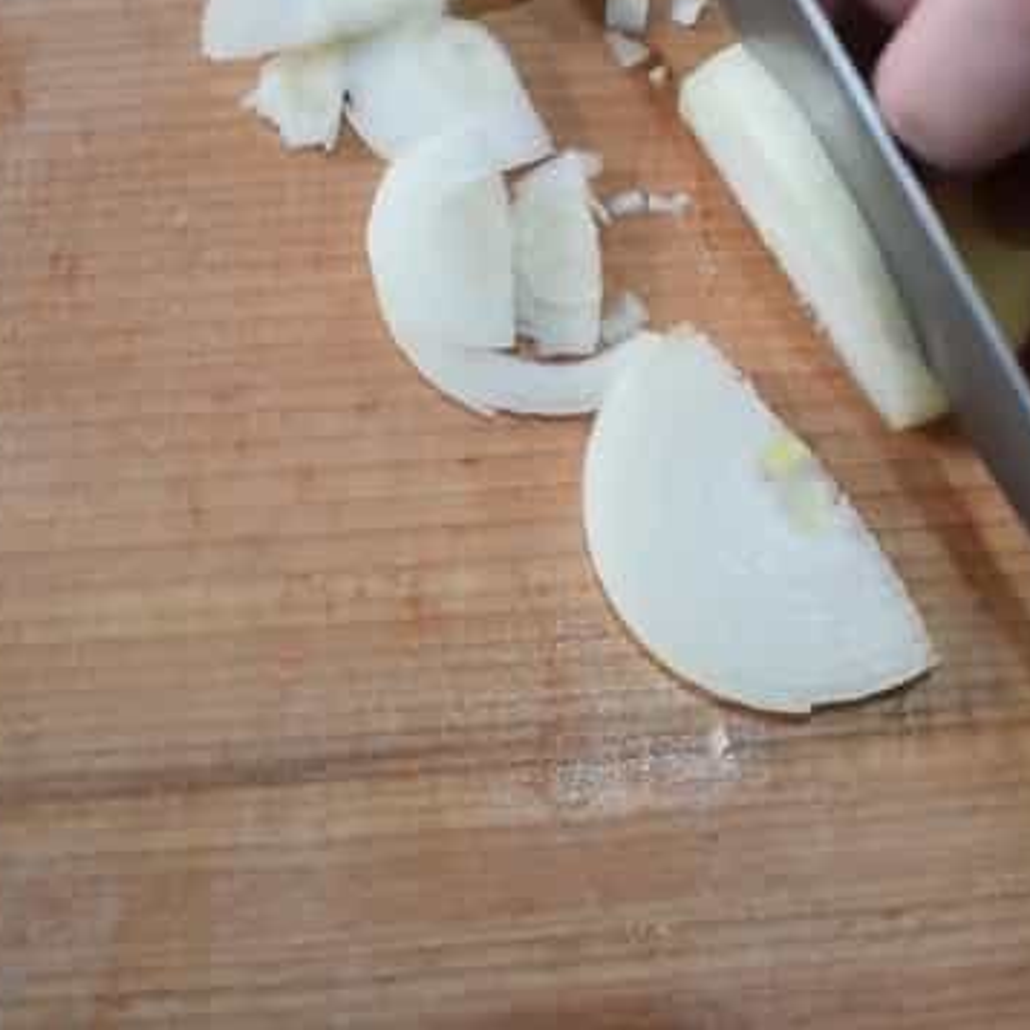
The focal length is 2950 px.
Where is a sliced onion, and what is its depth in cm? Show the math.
Position in the image: (737, 543)
Edges: (613, 385), (858, 696)
Size in pixels = √((858 − 613)² + (696 − 385)²) = 396 px
Physical size ≈ 5.3 cm
Depth = focal length × physical size / size in pixels = 2950 × 5.3 / 396 = 39.5 cm
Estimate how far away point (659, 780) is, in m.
0.39
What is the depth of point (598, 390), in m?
0.41
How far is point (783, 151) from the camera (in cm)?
40.2
